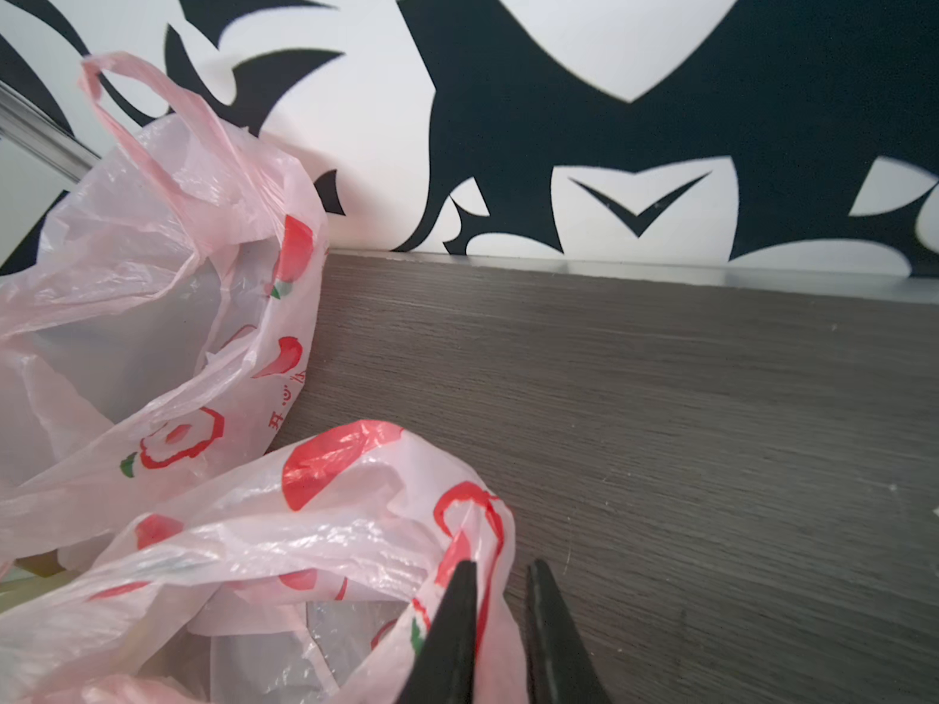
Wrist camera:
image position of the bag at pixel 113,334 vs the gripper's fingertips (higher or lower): Higher.
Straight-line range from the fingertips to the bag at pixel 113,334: 37 cm.
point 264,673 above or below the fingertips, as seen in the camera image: Below.
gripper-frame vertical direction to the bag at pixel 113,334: Down.
